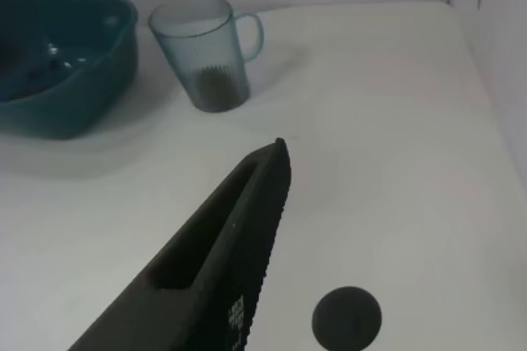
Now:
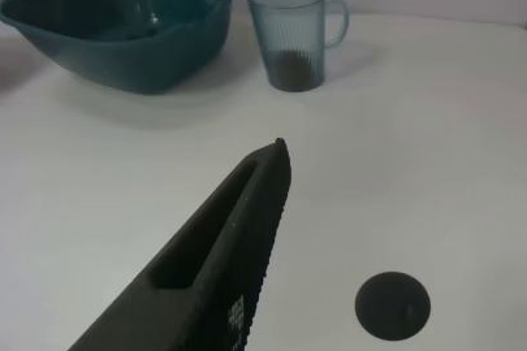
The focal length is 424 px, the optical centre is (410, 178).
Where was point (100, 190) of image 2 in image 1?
[39, 254]
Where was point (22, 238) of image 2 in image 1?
out of view
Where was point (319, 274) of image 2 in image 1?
[275, 302]
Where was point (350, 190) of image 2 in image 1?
[293, 210]
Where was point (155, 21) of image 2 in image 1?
[54, 51]
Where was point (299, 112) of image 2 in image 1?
[231, 133]
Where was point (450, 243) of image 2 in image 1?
[394, 248]
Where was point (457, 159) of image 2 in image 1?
[392, 159]
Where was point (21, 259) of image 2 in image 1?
out of view
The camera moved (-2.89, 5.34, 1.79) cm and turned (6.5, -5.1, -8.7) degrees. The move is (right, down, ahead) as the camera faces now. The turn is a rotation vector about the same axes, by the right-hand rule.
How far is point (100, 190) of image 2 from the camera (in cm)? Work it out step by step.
Same point in image 1: (39, 254)
Lens distortion: too large to triangulate
Depth ~ 38.2 cm
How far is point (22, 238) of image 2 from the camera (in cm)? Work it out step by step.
Same point in image 1: out of view, so can't triangulate
Depth ~ 34.1 cm
